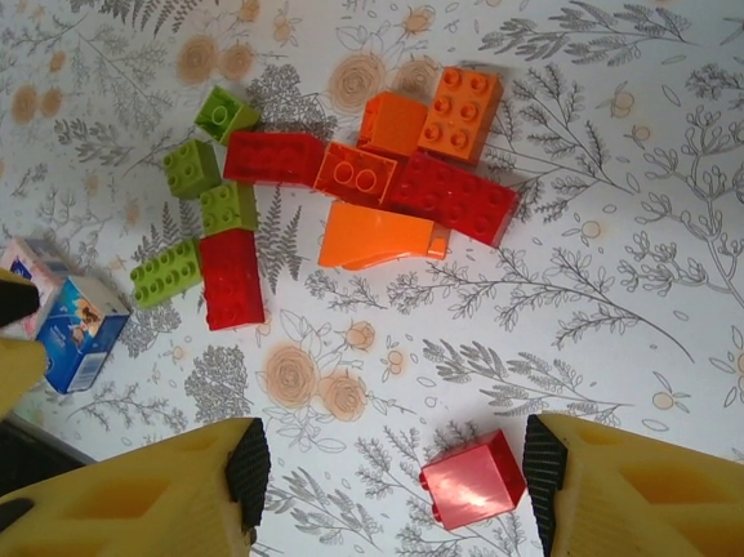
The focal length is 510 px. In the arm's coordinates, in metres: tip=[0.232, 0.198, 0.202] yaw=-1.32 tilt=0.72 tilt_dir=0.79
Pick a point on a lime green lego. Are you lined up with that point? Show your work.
Lime green lego: pixel (225, 115)
Spot straight below the gripper: (541, 365)
Gap right in the picture ~ -0.201 m
Gap up in the picture ~ 0.170 m
Picture right, in the arm's axes = (cos(yaw), sin(yaw)) = (cos(-1.32), sin(-1.32)) = (0.248, -0.969)
Picture up, in the arm's axes = (-sin(yaw), cos(yaw)) = (0.969, 0.248)
Move = gap right * picture right + gap up * picture up = -0.201 * (0.248, -0.969) + 0.170 * (0.969, 0.248) = (0.115, 0.237) m
Goal = tip + move = (0.232, 0.198) + (0.115, 0.237) = (0.347, 0.435) m
Length of the move = sqrt(0.115**2 + 0.237**2) = 0.263 m
Lined up (within 0.02 m)? 0.263 >= 0.02, so no
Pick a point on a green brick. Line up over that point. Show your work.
Green brick: pixel (161, 279)
Spot straight below the gripper: (541, 365)
Gap right in the picture ~ -0.262 m
Gap up in the picture ~ 0.059 m
Picture right, in the arm's axes = (cos(yaw), sin(yaw)) = (cos(-1.32), sin(-1.32)) = (0.248, -0.969)
Picture up, in the arm's axes = (-sin(yaw), cos(yaw)) = (0.969, 0.248)
Move = gap right * picture right + gap up * picture up = -0.262 * (0.248, -0.969) + 0.059 * (0.969, 0.248) = (-0.008, 0.269) m
Goal = tip + move = (0.232, 0.198) + (-0.008, 0.269) = (0.224, 0.467) m
Length of the move = sqrt((-0.008)**2 + 0.269**2) = 0.269 m
Lined up to begin with (within 0.02 m)? 0.269 >= 0.02, so no
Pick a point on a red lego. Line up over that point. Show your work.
Red lego: pixel (477, 482)
Spot straight below the gripper: (541, 365)
Gap right in the picture ~ -0.028 m
Gap up in the picture ~ -0.053 m
Picture right, in the arm's axes = (cos(yaw), sin(yaw)) = (cos(-1.32), sin(-1.32)) = (0.248, -0.969)
Picture up, in the arm's axes = (-sin(yaw), cos(yaw)) = (0.969, 0.248)
Move = gap right * picture right + gap up * picture up = -0.028 * (0.248, -0.969) + (-0.053) * (0.969, 0.248) = (-0.058, 0.014) m
Goal = tip + move = (0.232, 0.198) + (-0.058, 0.014) = (0.174, 0.212) m
Length of the move = sqrt((-0.058)**2 + 0.014**2) = 0.060 m
Lined up to begin with (within 0.02 m)? 0.060 >= 0.02, so no
